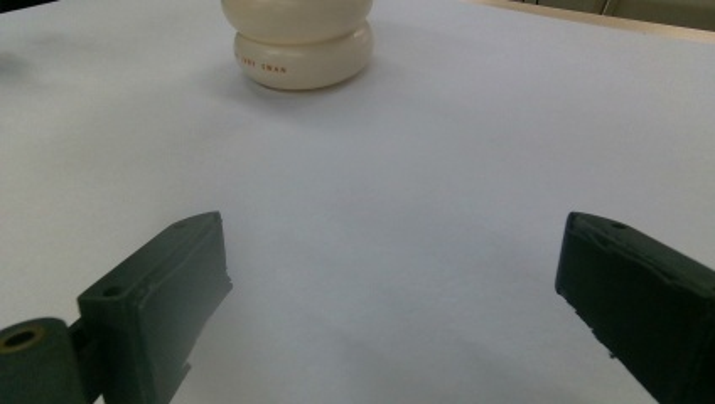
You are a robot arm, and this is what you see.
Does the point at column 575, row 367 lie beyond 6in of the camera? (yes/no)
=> no
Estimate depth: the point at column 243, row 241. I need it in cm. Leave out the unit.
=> 16.1
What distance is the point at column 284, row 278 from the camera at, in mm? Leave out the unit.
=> 147
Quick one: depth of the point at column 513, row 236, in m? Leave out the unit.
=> 0.157
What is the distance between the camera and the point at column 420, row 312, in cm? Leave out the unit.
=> 13.4
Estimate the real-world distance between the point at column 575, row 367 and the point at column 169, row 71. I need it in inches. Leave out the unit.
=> 12.5
